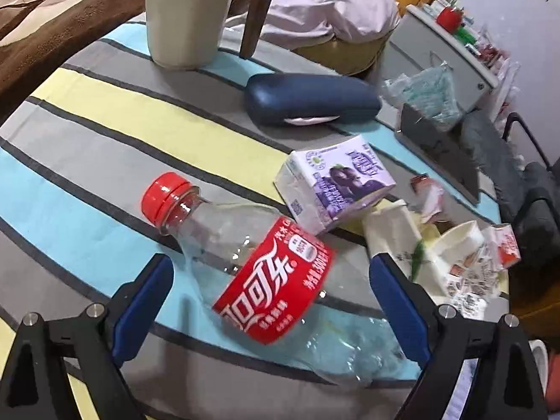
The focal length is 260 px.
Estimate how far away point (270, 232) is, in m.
0.10
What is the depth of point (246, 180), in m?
0.18
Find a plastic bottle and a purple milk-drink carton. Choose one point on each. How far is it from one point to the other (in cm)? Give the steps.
Plastic bottle: pixel (350, 349), depth ≈ 13.6 cm
Purple milk-drink carton: pixel (327, 187), depth ≈ 14.8 cm
Offset across the image ≈ 10.5 cm
Depth offset = 14.8 - 13.6 = 1.2 cm
Straight-line distance = sqrt(offset across the image^2 + depth offset^2) = sqrt(10.5^2 + 1.2^2) = 10.6 cm
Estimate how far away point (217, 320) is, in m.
0.13
